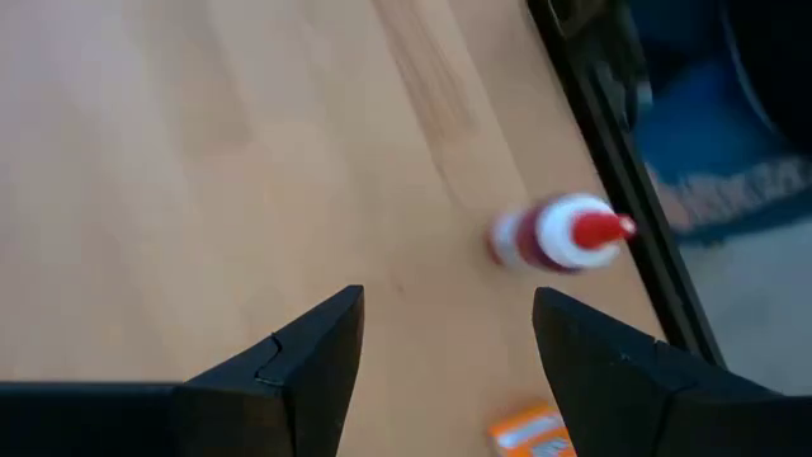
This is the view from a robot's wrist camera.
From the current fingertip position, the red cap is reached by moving 2 inches to the right, 0 inches up and 2 inches forward.
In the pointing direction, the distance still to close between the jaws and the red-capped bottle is 2 inches.
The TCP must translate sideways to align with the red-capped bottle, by 2 inches to the right.
